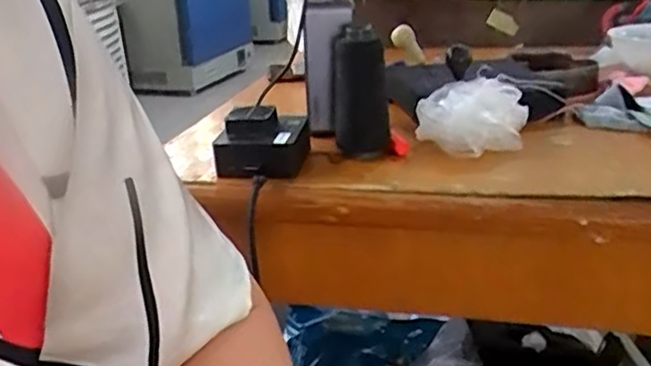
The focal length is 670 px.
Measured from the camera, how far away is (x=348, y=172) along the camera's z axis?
597mm

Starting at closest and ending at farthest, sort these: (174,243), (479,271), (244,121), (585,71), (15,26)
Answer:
(15,26) → (174,243) → (479,271) → (244,121) → (585,71)

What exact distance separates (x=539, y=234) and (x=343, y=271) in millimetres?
161

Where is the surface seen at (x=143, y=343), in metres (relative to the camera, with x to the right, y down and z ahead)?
(-0.080, 0.071, 0.297)

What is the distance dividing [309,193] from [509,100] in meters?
0.216

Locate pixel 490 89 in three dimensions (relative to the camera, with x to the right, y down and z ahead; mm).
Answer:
(151, -85, 614)

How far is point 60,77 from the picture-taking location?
218 millimetres

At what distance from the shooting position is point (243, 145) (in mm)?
589

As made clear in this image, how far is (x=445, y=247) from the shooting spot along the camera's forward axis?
0.540 m

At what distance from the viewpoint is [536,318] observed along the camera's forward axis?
543 millimetres

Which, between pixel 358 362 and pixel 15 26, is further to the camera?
pixel 358 362

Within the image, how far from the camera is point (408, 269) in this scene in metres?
0.558

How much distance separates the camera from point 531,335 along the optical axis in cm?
86.2

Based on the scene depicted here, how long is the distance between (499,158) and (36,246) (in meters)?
0.435

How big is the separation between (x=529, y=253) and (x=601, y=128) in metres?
0.218

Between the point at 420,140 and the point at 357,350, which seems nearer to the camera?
the point at 420,140

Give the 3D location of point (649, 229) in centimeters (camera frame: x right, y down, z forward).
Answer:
(23.0, 3.3, 47.8)

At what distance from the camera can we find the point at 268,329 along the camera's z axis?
0.347 meters

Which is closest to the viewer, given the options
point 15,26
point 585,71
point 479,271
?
point 15,26

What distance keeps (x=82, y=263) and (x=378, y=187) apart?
0.311 meters

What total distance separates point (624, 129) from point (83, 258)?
544 millimetres

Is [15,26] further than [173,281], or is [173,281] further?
[173,281]

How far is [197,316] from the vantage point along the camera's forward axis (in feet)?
1.004
